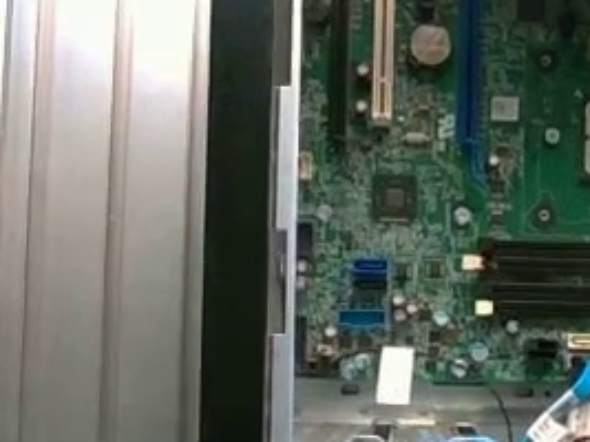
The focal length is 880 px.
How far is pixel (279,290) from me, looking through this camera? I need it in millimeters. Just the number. 264
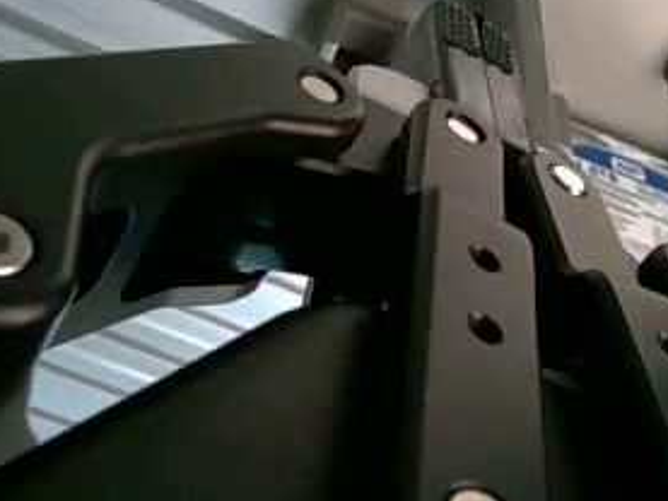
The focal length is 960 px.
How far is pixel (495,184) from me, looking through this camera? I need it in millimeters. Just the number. 117
